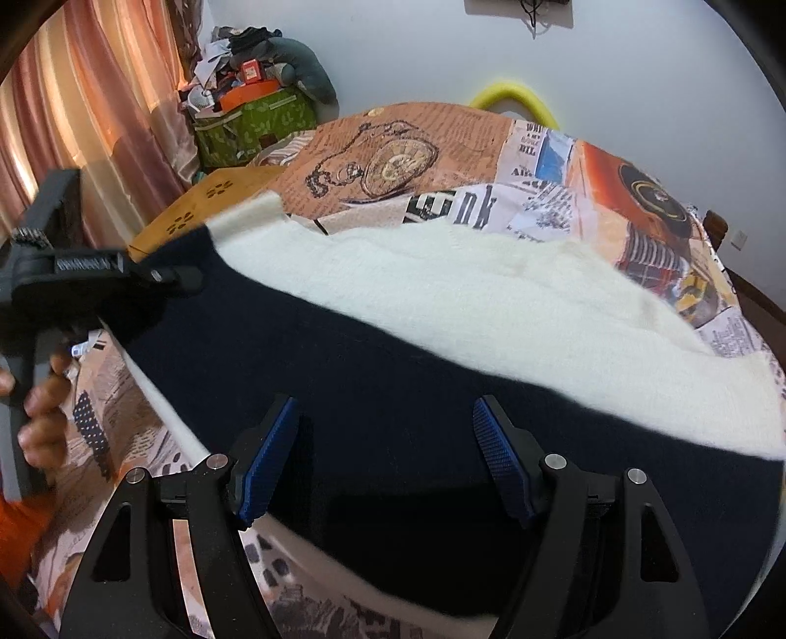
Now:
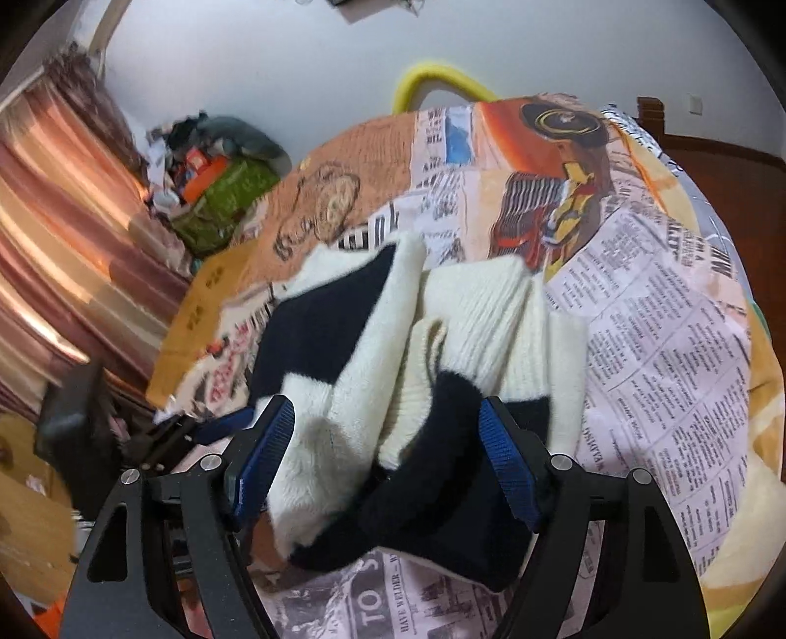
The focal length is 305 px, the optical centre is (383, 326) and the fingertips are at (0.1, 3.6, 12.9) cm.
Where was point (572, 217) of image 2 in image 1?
[694, 295]
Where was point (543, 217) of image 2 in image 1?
[669, 280]
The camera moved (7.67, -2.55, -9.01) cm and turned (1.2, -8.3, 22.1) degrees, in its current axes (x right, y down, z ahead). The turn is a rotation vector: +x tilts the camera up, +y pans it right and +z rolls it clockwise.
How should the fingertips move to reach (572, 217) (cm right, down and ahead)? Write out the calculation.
Same point in image 1: (694, 295)
Lens distortion: too large to triangulate
Depth by eye ≈ 19.2 cm
Right of the camera ≈ 14.7 cm
Down from the camera ≈ -8.5 cm
From the fingertips = (right, down, depth) - fingertips = (14.7, -8.5, 19.2) - (0.1, 3.6, 12.9) = (14.6, -12.1, 6.3) cm
Between the fingers? no
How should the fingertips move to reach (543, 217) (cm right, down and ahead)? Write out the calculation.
Same point in image 1: (669, 280)
Lens distortion: too large to triangulate
Depth by eye ≈ 21.2 cm
Right of the camera ≈ 13.0 cm
Down from the camera ≈ -9.0 cm
From the fingertips = (right, down, depth) - fingertips = (13.0, -9.0, 21.2) - (0.1, 3.6, 12.9) = (12.9, -12.6, 8.3) cm
Between the fingers? no
